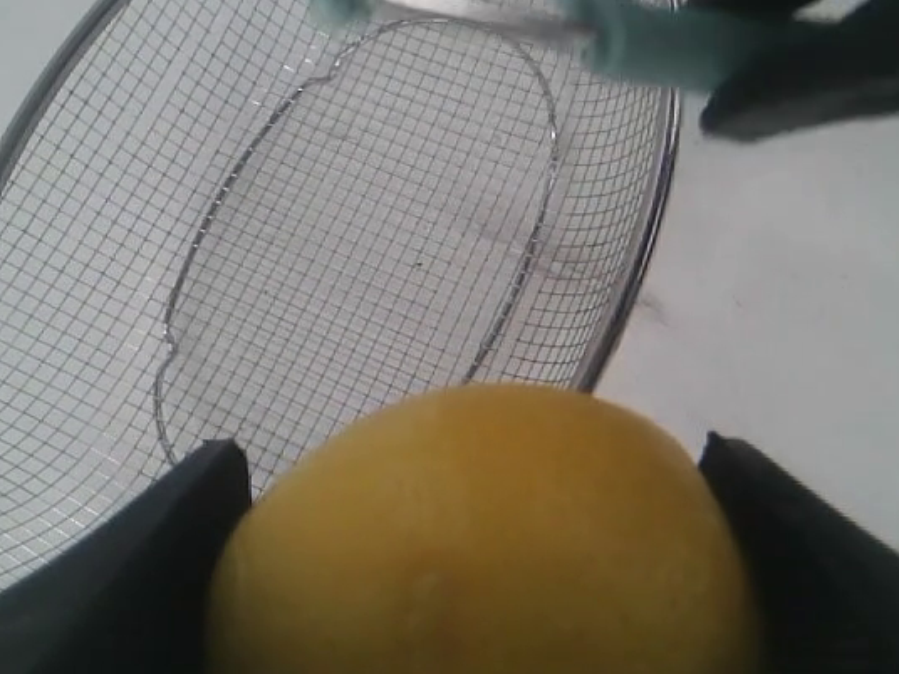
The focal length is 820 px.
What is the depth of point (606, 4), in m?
0.139
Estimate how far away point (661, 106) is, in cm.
25.1
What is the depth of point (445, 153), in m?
0.327
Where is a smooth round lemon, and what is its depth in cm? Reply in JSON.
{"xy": [493, 550], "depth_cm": 8.0}
